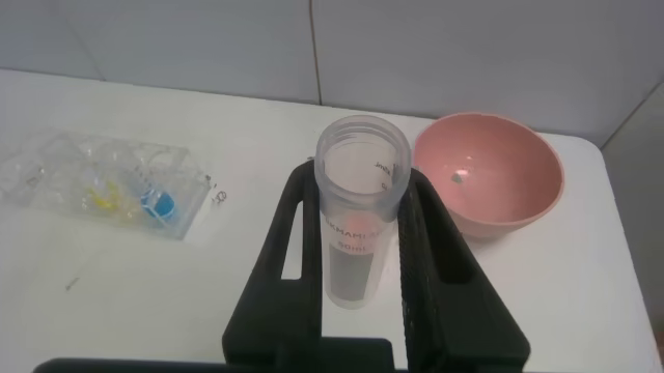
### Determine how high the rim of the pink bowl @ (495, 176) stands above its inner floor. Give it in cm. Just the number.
6.8

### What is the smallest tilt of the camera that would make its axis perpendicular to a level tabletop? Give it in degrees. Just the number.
37

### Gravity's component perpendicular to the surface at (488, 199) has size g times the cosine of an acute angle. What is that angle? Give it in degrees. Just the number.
9

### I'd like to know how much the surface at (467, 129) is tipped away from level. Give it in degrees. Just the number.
72

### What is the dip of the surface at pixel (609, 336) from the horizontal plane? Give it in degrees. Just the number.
0

